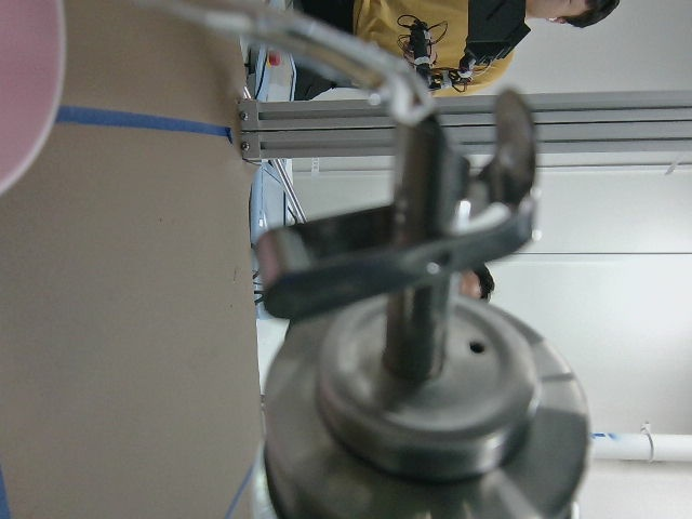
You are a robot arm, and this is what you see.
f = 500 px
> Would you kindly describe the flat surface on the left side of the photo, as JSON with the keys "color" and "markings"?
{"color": "brown", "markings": "blue strips"}
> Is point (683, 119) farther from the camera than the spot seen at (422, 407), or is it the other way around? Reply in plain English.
Point (683, 119) is more distant.
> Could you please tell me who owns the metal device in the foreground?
I'm sorry, but the photo doesn't show who owns it.
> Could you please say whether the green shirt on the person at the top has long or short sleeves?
Sorry, the shirt is actually yellow.
